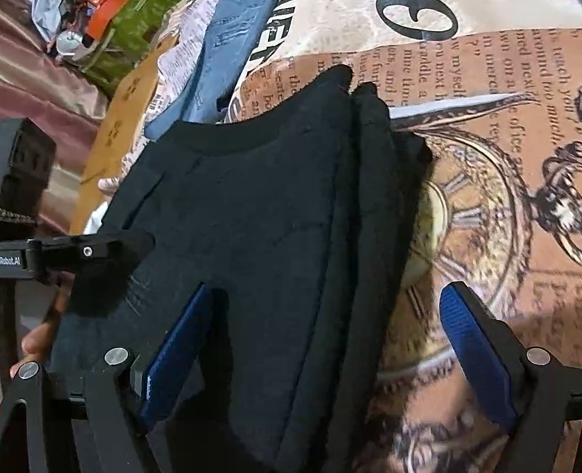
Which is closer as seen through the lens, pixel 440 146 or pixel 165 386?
pixel 165 386

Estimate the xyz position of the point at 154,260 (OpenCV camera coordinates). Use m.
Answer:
(-0.070, 0.013, 0.164)

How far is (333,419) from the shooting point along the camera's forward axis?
9.4 cm

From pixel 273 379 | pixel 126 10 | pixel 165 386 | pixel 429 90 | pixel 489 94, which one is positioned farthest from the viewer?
pixel 126 10

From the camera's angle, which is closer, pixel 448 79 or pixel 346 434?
pixel 346 434

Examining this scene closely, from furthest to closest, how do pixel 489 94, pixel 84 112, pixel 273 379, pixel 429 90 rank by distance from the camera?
pixel 84 112 > pixel 429 90 > pixel 489 94 > pixel 273 379

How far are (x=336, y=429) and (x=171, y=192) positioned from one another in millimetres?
149

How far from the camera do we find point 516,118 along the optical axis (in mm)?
134

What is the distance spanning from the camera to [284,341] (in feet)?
0.350

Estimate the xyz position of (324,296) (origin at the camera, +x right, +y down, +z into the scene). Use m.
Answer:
(0.011, 0.019, 0.108)

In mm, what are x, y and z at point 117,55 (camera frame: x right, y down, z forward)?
(-869, -837, 1312)

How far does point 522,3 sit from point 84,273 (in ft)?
1.053

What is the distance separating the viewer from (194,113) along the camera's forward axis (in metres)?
0.399

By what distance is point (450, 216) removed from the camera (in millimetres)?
128

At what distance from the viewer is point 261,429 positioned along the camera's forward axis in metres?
0.094

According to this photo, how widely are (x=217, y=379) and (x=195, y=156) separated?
0.129 metres

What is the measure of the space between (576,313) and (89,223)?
677mm

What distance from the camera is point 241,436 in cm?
9.6

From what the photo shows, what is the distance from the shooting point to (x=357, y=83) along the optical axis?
0.209 metres

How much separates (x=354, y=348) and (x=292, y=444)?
0.037 metres

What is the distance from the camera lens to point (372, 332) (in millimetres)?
104

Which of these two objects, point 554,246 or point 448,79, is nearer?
point 554,246

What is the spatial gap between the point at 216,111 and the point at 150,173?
0.425 ft
